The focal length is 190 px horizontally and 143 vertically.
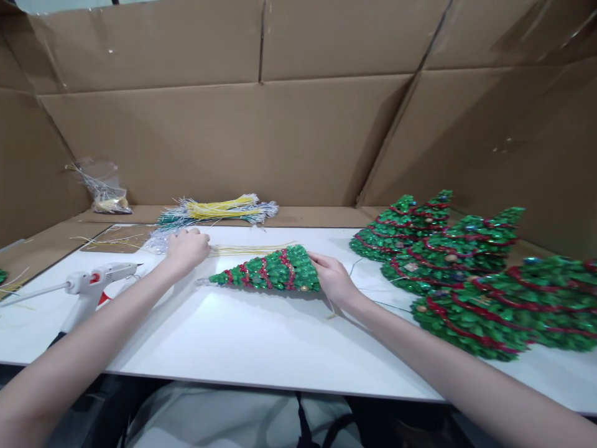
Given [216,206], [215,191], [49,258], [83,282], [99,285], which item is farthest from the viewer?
[215,191]

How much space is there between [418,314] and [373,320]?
0.097 m

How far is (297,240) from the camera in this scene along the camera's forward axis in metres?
0.512

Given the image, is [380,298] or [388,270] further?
[388,270]

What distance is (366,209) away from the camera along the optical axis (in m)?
0.767

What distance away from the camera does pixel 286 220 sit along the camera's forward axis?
610 millimetres

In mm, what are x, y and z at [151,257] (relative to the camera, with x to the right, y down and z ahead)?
(-316, 100, 355)

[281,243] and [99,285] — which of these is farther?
[281,243]

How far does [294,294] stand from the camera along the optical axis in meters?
0.349

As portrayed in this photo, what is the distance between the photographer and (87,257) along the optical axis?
305 millimetres

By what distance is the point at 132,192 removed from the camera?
0.551 metres

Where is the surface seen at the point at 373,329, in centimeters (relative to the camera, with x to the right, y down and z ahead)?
(8.4, 17.1, 28.7)

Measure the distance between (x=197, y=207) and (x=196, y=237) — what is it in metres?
0.226

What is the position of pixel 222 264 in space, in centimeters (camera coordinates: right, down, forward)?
(-15.1, 11.1, 37.8)

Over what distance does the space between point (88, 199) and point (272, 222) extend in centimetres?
66.6

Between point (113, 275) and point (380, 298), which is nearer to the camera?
point (113, 275)

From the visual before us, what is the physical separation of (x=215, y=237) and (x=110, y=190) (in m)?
0.460

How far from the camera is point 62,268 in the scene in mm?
260

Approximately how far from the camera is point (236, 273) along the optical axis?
0.310 m

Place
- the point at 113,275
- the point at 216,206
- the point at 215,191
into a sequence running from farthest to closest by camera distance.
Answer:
1. the point at 215,191
2. the point at 216,206
3. the point at 113,275

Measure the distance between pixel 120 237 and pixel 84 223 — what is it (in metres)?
0.193

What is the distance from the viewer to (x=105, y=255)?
323 mm

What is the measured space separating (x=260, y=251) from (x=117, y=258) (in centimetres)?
32.5
